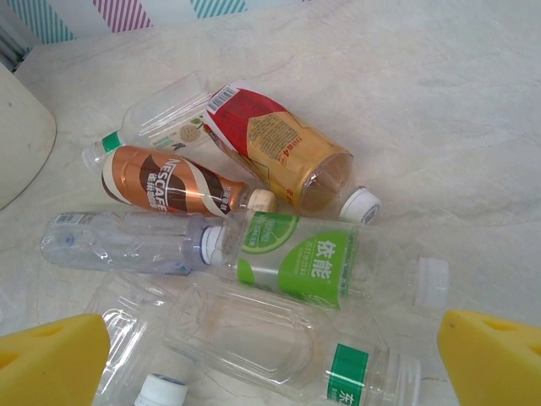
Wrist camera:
If the brown bottle near (161,182) tows the light-green bottle near (295,262) behind it, which way is the pair heading in the image, right or left? Answer in JSON.
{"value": "left"}
Going left to right through the image, is the light-green bottle near (295,262) the first of the brown bottle near (161,182) and the light-green bottle near (295,262) you would count? Answer in JSON.
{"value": "no"}
Scanning this photo from bottom to top, which do you reach first, the light-green bottle near (295,262) or the brown bottle near (161,182)? Answer in JSON.
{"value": "the light-green bottle"}
